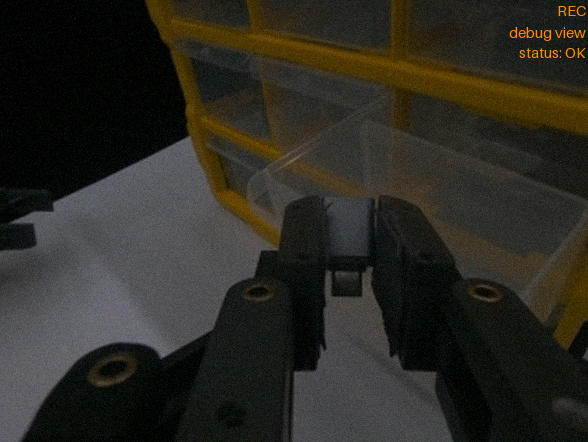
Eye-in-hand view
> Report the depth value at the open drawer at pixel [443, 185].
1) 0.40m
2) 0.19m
2
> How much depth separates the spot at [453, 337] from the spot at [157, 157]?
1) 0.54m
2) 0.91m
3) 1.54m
1
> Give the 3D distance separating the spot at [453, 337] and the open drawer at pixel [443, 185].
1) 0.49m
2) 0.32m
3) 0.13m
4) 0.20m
3
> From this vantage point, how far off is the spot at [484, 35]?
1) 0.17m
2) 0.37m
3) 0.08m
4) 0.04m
1
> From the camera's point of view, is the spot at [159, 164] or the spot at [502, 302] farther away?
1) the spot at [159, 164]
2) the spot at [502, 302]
1
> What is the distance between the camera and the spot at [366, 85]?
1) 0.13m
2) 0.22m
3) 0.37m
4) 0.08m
2
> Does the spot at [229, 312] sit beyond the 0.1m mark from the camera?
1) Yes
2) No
2
